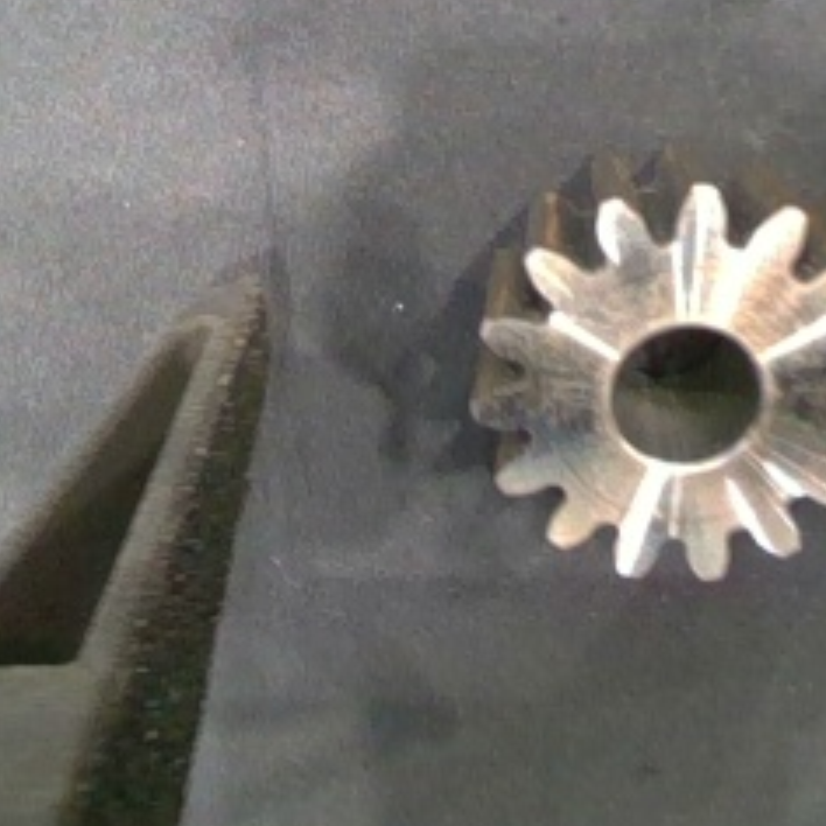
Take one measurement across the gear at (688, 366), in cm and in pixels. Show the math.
Actual span ≈ 3.4 cm
Opposite edges: (624, 570), (727, 243)
Span in pixels = √((727 − 624)² + (570 − 243)²) = 343 px
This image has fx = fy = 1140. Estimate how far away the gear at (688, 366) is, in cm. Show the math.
Distance = focal length × actual span / span in pixels = 1140 × 3.4 / 343 = 11.3 cm
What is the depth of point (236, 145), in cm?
12.8
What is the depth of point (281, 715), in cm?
15.9
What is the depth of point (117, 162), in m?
0.130
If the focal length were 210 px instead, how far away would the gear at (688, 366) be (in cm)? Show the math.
Distance = focal length × actual span / span in pixels = 210 × 3.4 / 343 = 2.1 cm
